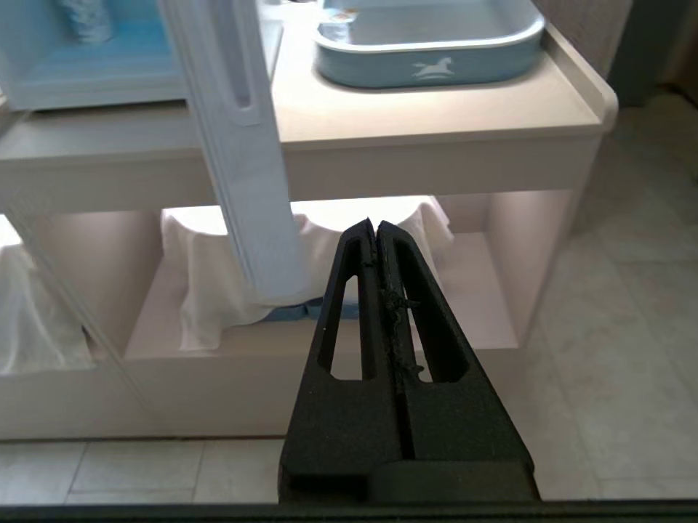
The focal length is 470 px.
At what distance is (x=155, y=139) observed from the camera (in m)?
0.633

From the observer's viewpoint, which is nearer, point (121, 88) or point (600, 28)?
point (121, 88)

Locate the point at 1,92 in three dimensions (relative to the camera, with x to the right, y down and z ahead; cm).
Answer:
(-53.2, -25.8, 70.0)

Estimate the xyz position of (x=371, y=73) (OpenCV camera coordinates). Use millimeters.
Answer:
(31, -278, 697)

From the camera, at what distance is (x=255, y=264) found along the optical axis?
1.209ft

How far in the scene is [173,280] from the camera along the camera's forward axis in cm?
113.2

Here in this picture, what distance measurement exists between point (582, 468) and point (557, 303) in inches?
20.18

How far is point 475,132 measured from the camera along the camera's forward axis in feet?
2.019

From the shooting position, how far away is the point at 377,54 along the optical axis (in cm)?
67.8

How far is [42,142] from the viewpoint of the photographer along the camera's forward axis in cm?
64.6

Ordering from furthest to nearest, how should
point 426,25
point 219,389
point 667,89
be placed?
point 667,89
point 219,389
point 426,25

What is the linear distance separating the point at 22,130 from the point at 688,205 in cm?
209.6

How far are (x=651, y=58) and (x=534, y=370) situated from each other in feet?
5.870

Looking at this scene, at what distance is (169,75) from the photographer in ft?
2.169

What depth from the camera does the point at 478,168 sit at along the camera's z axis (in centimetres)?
65.7

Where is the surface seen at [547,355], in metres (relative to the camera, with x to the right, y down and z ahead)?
(0.589, 0.281, 1.419)

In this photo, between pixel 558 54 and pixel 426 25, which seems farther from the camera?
pixel 426 25

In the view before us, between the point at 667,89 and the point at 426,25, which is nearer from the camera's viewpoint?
the point at 426,25

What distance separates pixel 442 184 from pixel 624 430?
3.360ft

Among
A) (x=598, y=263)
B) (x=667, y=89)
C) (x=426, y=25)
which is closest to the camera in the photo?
(x=426, y=25)

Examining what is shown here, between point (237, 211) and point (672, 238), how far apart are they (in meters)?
1.843

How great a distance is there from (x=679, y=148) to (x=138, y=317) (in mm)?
2208

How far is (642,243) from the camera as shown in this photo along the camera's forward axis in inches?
66.57
